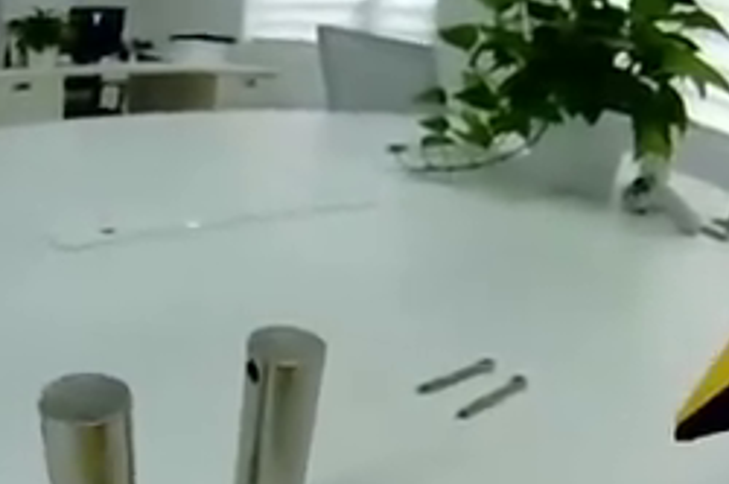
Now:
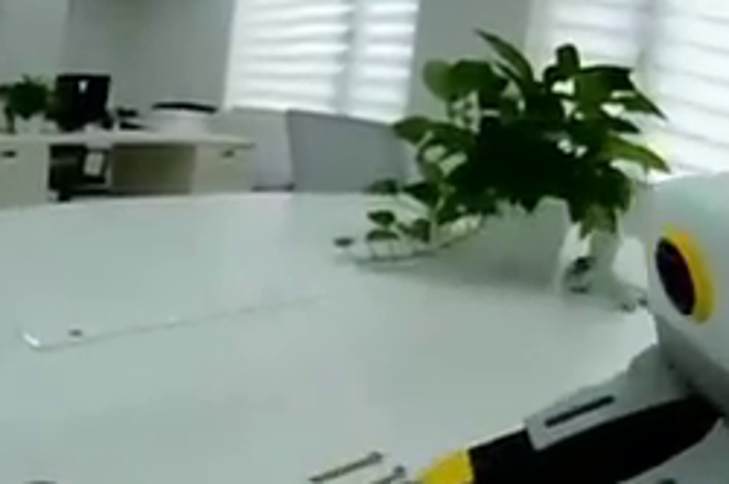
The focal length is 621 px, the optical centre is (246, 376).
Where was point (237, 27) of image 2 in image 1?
out of view
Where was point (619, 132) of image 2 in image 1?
[681, 47]
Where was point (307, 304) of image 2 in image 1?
[366, 207]
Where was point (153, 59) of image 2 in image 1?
out of view
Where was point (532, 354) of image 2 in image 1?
[613, 267]
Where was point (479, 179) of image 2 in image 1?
[535, 88]
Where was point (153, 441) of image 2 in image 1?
[215, 345]
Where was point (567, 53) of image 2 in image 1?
out of view
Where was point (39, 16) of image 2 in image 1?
out of view
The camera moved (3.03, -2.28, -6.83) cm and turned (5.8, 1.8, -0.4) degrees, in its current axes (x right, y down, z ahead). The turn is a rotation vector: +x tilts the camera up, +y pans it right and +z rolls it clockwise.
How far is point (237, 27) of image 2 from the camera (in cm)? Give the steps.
In image 1: out of view, so can't triangulate
Depth by eye ≈ 398.3 cm
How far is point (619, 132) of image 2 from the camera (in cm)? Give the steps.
In image 1: (681, 47)
Lens distortion: too large to triangulate
Depth by eye ≈ 72.0 cm
